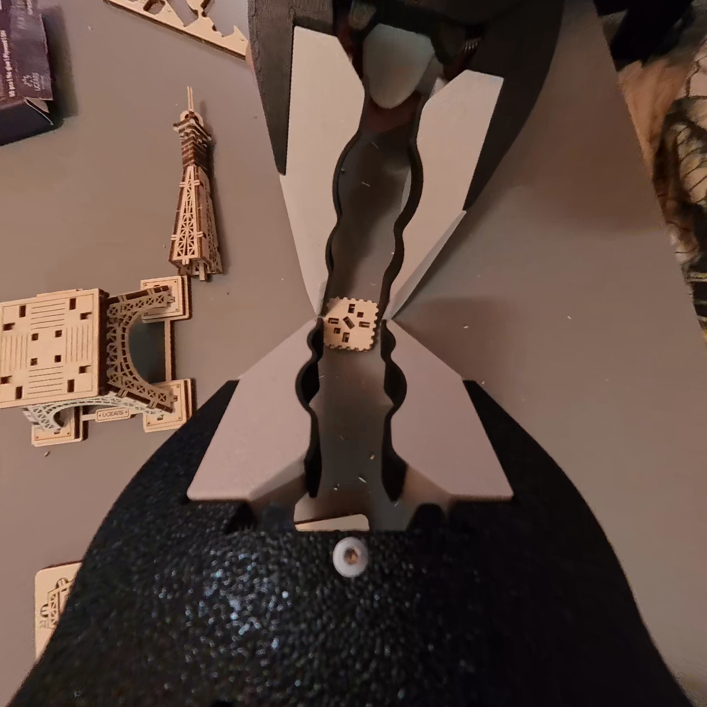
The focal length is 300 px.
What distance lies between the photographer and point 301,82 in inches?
3.87

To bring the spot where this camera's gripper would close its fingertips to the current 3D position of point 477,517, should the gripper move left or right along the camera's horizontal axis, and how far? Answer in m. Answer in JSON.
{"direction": "right", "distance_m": 0.025}

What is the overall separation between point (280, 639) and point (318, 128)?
0.444ft

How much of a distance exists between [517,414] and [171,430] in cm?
18.0

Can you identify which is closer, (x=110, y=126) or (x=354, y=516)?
(x=354, y=516)

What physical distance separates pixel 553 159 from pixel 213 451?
226 mm

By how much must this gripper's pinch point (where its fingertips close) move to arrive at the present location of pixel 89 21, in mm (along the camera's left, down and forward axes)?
(176, -207, 45)

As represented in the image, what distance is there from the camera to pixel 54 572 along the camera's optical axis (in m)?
0.145

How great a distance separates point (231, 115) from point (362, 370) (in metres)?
0.178

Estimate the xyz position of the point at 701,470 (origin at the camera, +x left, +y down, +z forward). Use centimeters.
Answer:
(-17.0, 5.7, 14.5)

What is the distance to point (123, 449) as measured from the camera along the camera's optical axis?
0.512 ft

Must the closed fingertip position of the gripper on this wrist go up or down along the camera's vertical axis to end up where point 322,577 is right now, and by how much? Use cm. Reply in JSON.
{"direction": "down", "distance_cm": 5.0}

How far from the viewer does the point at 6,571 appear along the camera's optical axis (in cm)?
14.8

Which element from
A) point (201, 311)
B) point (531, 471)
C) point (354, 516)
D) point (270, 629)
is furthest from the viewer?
point (201, 311)

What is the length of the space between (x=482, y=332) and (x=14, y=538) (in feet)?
0.865

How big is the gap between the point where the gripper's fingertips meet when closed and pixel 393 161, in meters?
0.105

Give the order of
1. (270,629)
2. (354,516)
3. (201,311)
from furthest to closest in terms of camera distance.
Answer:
1. (201,311)
2. (354,516)
3. (270,629)

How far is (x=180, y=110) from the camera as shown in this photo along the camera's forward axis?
0.186 m

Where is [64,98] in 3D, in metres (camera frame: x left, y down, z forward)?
(0.184, -0.163, 0.189)

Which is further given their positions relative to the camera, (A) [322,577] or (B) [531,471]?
(B) [531,471]

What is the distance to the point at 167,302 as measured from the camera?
15.9cm

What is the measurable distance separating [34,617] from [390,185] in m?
0.290

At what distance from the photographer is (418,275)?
140 millimetres

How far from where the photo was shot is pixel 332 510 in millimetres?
148

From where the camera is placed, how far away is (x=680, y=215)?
0.180 metres

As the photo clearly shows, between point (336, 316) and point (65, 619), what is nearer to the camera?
point (65, 619)

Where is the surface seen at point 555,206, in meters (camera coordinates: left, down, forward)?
(-0.115, -0.083, 0.168)
